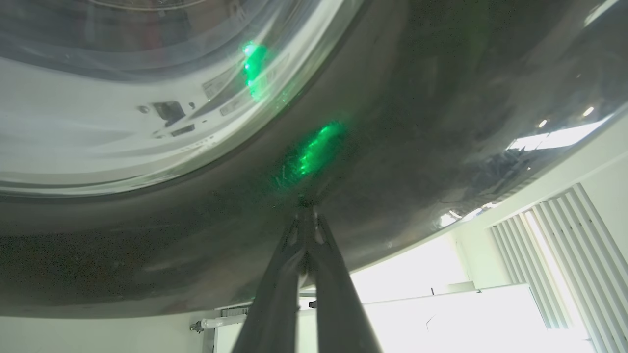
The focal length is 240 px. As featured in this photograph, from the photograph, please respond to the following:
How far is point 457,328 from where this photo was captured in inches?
42.66

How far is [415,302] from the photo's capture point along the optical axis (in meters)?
1.134

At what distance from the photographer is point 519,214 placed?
73.78 inches

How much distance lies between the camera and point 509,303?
1.167 m

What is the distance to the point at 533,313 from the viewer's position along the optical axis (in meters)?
1.153

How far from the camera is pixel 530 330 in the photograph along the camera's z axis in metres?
1.107

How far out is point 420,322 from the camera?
108.3cm
